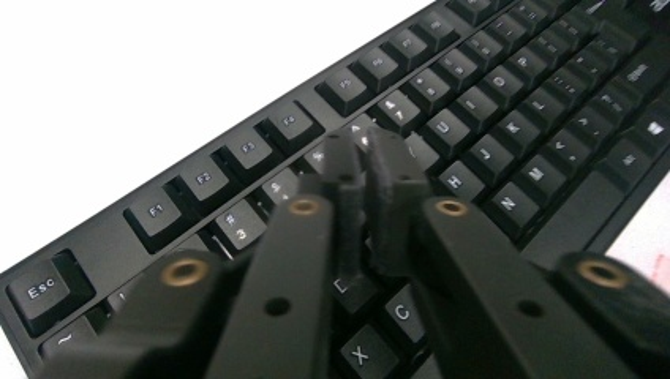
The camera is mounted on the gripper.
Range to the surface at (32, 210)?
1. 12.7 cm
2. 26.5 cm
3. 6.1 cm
1.
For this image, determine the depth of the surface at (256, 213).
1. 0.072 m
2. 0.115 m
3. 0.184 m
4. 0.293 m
2.
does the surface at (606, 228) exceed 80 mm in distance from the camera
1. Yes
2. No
1.
